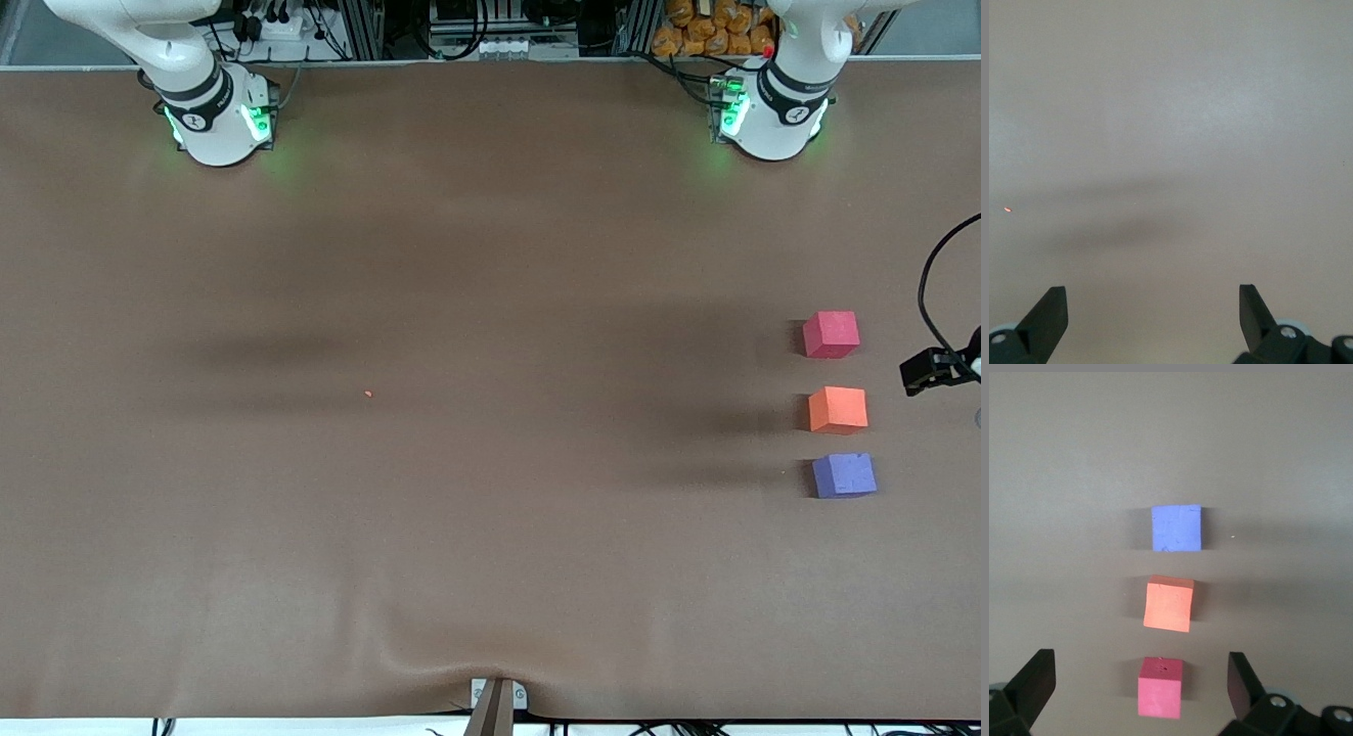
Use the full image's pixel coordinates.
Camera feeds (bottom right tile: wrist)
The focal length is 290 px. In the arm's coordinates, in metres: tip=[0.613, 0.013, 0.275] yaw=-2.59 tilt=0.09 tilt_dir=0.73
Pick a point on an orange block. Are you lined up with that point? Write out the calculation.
Orange block: at (1169, 603)
Where the gripper would land: (1168, 586)
Offset right in the image: about 0.002 m
Offset up in the image: about -0.022 m
Image right, in the arm's axes = (cos(yaw), sin(yaw)) = (cos(-2.59), sin(-2.59)) = (-0.852, -0.524)
Image up, in the arm's axes = (-sin(yaw), cos(yaw)) = (0.524, -0.852)
Move = offset right * image right + offset up * image up = 0.002 * (-0.852, -0.524) + (-0.022) * (0.524, -0.852) = (-0.013, 0.018) m
New position = tip + move = (0.613, 0.013) + (-0.013, 0.018) = (0.600, 0.031) m
Distance to move = sqrt((-0.013)^2 + 0.018^2) = 0.022 m
Lined up (within 0.02 m)? 0.022 >= 0.02, so no
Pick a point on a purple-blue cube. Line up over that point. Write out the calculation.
Purple-blue cube: at (1177, 527)
Where the gripper would land: (1168, 586)
Offset right in the image: about 0.013 m
Offset up in the image: about 0.077 m
Image right, in the arm's axes = (cos(yaw), sin(yaw)) = (cos(-2.59), sin(-2.59)) = (-0.852, -0.524)
Image up, in the arm's axes = (-sin(yaw), cos(yaw)) = (0.524, -0.852)
Move = offset right * image right + offset up * image up = 0.013 * (-0.852, -0.524) + 0.077 * (0.524, -0.852) = (0.029, -0.072) m
New position = tip + move = (0.613, 0.013) + (0.029, -0.072) = (0.642, -0.059) m
Distance to move = sqrt(0.029^2 + (-0.072)^2) = 0.078 m
Lined up before moving (within 0.02 m)? 0.078 >= 0.02, so no
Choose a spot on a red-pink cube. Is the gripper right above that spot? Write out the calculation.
Red-pink cube: at (1160, 697)
Where the gripper would land: (1168, 586)
Offset right in the image: about -0.014 m
Offset up in the image: about -0.160 m
Image right, in the arm's axes = (cos(yaw), sin(yaw)) = (cos(-2.59), sin(-2.59)) = (-0.852, -0.524)
Image up, in the arm's axes = (-sin(yaw), cos(yaw)) = (0.524, -0.852)
Move = offset right * image right + offset up * image up = -0.014 * (-0.852, -0.524) + (-0.160) * (0.524, -0.852) = (-0.072, 0.144) m
New position = tip + move = (0.613, 0.013) + (-0.072, 0.144) = (0.541, 0.157) m
Distance to move = sqrt((-0.072)^2 + 0.144^2) = 0.161 m
Lined up (within 0.02 m)? 0.161 >= 0.02, so no
